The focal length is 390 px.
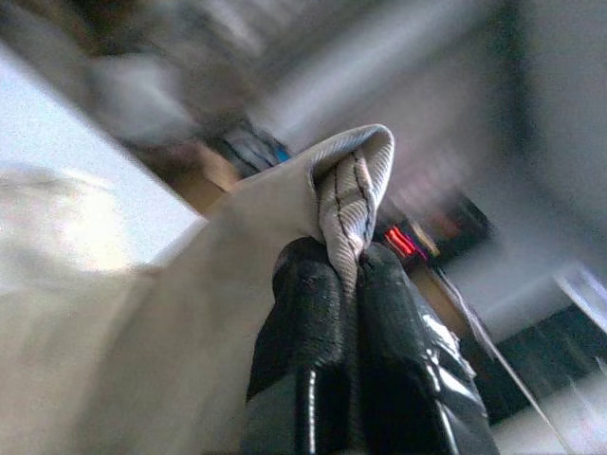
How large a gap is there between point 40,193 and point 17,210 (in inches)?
1.05

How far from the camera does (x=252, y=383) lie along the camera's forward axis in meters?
0.06

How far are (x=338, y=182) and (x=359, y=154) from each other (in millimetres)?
11

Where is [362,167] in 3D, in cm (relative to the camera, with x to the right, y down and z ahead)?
(1.3, -1.5, 9.2)

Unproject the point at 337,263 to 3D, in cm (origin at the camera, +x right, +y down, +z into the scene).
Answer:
(0.6, 0.7, 7.7)

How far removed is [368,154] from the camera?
9.7 cm

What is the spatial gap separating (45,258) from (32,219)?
1.96 inches

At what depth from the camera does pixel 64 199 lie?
0.34 meters

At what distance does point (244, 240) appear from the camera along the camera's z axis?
0.12 m

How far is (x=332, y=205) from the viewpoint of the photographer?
0.286ft

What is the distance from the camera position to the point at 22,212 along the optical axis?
0.30 metres

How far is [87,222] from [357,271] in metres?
0.34

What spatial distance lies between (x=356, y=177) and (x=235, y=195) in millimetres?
45

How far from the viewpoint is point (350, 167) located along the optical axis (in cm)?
9.3

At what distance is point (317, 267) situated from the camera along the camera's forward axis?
0.07 m

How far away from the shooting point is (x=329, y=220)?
0.09 metres

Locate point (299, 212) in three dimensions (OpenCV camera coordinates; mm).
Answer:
(-2, -4, 96)
